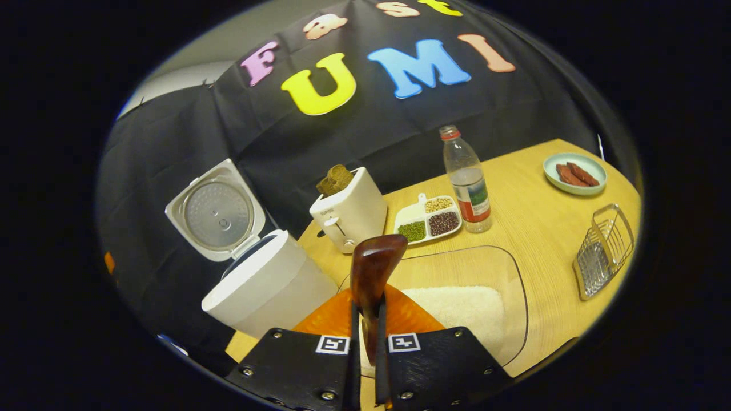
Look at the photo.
When the point at (318, 298) and the point at (231, 143) are compared by distance to the camera, the closer is the point at (318, 298).
In the comparison between the point at (482, 212) and the point at (250, 240), the closer to the camera is the point at (482, 212).
In camera coordinates, the point at (397, 310) has a depth of 9.8 cm.
From where the picture was taken, the point at (420, 90) is about 59.8 cm away.
The point at (489, 216) has a depth from the camera of 31.2 cm.
Between the point at (482, 212) and the point at (231, 143), the distance is 128.6 cm.
